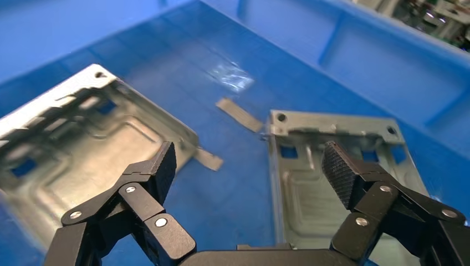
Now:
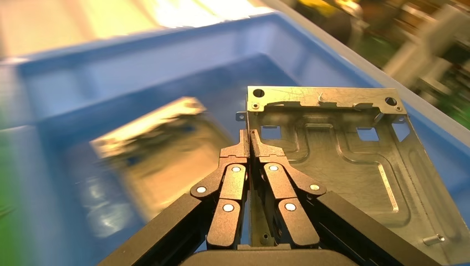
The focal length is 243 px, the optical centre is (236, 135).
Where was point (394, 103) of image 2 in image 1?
moved
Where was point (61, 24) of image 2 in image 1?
out of view
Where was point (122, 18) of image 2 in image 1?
out of view
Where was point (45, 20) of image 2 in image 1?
out of view
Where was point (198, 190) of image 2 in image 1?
on the gripper
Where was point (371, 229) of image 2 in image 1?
on the gripper
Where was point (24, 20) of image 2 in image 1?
out of view
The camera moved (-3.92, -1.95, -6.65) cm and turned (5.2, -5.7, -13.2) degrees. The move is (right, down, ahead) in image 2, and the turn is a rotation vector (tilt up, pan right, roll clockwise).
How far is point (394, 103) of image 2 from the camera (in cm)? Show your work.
Match in image 1: it moved, so can't triangulate
Estimated depth ≈ 18.7 cm
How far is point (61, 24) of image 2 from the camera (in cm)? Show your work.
Match in image 1: out of view, so can't triangulate
Estimated depth ≈ 38.7 cm
